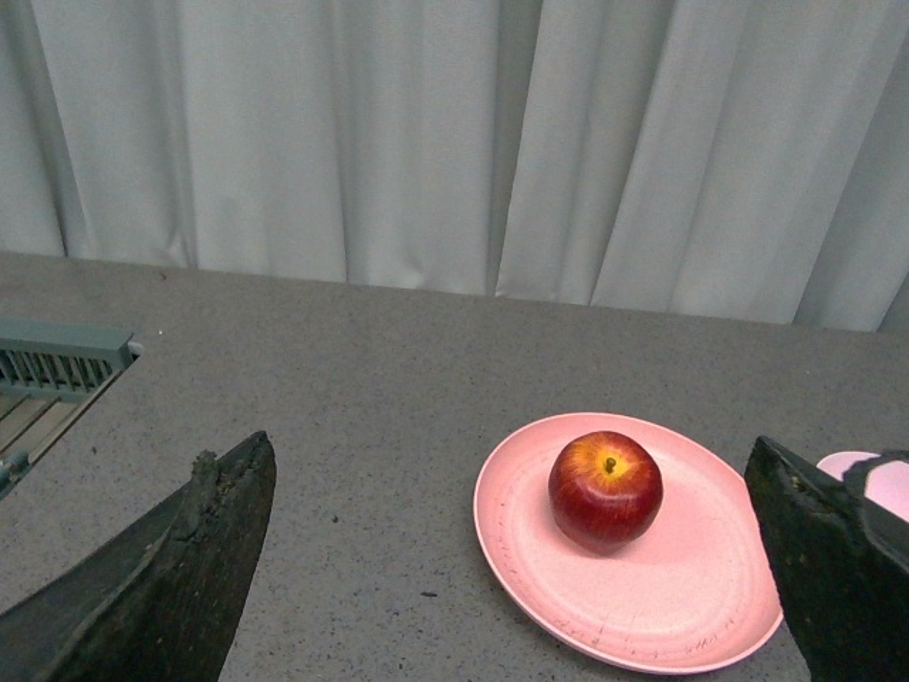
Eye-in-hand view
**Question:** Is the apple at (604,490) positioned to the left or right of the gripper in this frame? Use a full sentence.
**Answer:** Relative to my fingers, the apple at (604,490) is on my right.

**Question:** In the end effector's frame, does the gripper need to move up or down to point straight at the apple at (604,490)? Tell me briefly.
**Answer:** The gripper should go down.

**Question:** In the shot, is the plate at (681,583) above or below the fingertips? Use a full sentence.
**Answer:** In the shot, the plate at (681,583) is below the fingertips.

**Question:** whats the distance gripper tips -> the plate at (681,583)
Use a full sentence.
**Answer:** From the end effector fingertips to the plate at (681,583) it is 0.367 meters.

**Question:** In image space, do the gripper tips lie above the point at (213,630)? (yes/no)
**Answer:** Yes.

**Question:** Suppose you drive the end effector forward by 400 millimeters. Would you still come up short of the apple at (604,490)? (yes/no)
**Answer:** No.

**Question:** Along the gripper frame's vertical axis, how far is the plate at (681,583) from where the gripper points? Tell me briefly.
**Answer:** Shift 0.278 meters down.

